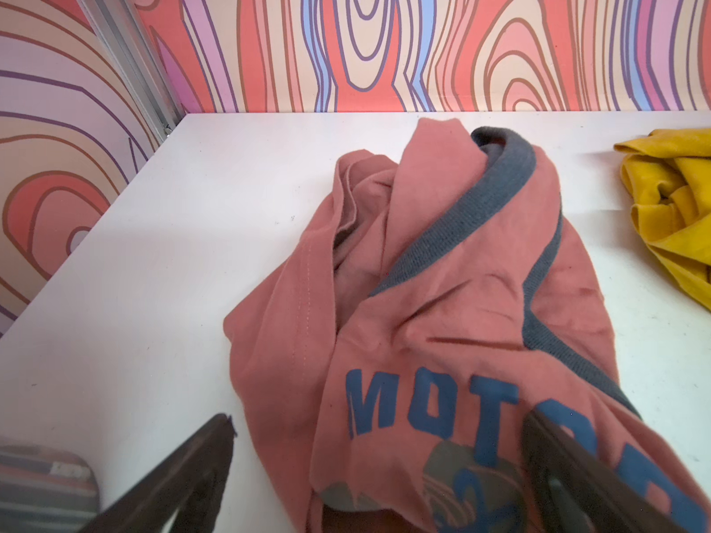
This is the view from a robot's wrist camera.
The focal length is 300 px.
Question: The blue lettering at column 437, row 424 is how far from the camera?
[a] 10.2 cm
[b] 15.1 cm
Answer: a

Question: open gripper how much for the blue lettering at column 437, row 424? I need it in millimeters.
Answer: 16 mm.

